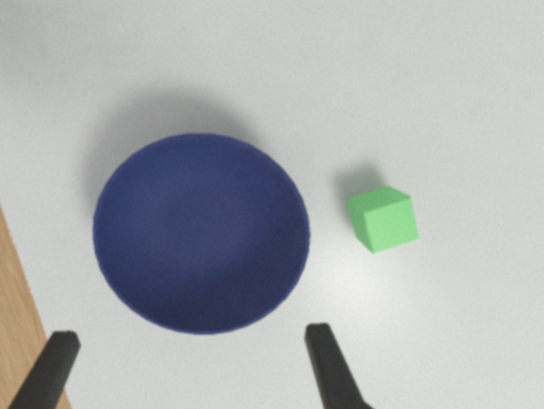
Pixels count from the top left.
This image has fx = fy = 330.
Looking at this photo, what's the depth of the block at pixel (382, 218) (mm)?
235
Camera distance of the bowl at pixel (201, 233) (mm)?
249
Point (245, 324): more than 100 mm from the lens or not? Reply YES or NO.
YES
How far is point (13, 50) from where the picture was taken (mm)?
199
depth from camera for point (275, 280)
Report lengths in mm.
243
